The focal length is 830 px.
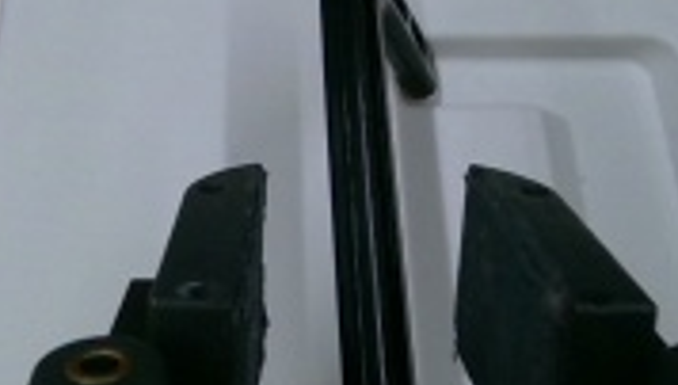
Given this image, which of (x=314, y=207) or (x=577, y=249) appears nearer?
(x=577, y=249)

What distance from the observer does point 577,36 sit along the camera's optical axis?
17.2cm

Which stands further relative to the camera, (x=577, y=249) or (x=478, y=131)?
(x=478, y=131)

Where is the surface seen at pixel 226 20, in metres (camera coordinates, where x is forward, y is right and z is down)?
(0.164, -0.023, -0.034)

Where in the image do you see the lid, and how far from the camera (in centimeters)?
(123,1), 16.7 centimeters

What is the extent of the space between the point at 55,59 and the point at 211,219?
0.091 metres

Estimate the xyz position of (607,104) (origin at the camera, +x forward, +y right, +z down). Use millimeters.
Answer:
(173, 54, -18)

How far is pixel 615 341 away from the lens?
0.074m

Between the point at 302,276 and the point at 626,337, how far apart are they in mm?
73

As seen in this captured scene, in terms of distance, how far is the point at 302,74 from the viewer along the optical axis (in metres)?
0.162

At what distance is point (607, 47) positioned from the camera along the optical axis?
0.573 ft

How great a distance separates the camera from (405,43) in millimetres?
147

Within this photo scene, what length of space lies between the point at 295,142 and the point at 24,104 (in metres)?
0.054

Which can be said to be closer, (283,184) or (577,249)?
(577,249)

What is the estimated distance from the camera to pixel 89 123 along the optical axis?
15.6 cm

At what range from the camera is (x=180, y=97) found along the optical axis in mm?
159

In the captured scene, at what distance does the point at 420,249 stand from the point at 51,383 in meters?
0.088

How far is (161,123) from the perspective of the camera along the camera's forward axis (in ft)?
0.512
